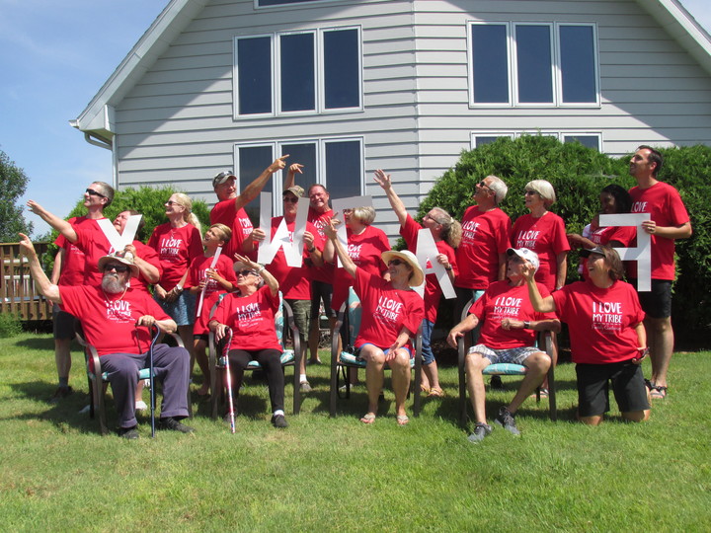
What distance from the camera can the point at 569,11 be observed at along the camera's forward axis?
987cm

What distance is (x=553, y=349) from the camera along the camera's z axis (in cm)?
504

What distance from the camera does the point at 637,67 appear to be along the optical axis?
9.80 m

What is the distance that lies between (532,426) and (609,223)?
6.30ft

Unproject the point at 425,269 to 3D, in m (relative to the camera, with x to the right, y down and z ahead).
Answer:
(0.64, 0.03, 5.71)

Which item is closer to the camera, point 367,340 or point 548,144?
point 367,340

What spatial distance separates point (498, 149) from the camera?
7574 mm

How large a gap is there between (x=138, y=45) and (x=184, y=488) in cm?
813

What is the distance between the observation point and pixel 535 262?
16.4 feet

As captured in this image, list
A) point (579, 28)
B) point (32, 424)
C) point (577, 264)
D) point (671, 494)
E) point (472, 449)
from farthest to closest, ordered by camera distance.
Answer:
point (579, 28)
point (577, 264)
point (32, 424)
point (472, 449)
point (671, 494)

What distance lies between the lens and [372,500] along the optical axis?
348 cm

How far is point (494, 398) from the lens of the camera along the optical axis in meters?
5.74

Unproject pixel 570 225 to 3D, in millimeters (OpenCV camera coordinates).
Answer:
(2402, -458, 6902)

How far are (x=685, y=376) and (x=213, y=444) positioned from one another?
4.78 metres

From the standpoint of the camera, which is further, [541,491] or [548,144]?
[548,144]

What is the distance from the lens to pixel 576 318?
4996 millimetres

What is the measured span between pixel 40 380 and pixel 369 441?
4.31 meters

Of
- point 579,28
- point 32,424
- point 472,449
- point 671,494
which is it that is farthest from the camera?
point 579,28

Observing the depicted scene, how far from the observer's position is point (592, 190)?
698cm

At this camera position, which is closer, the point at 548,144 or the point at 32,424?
the point at 32,424

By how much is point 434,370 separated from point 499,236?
1.44 m

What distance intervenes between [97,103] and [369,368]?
24.2 feet

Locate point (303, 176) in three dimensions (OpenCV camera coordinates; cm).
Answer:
(-83, -144, 984)
